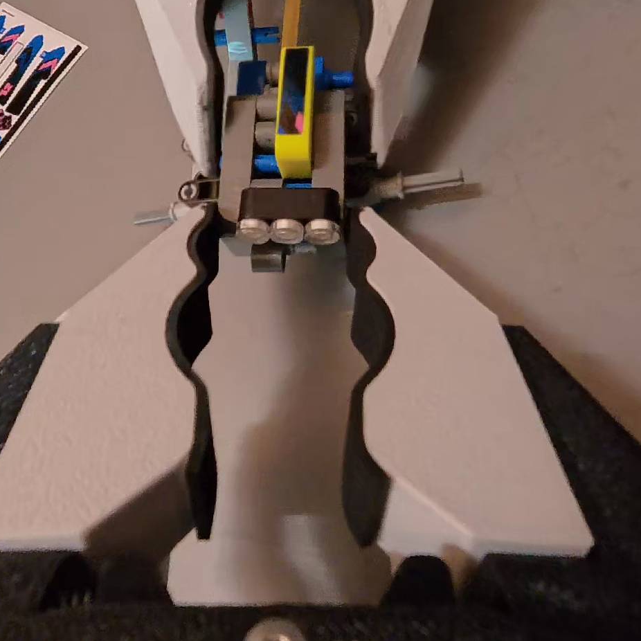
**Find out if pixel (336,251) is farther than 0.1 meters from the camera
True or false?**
True.

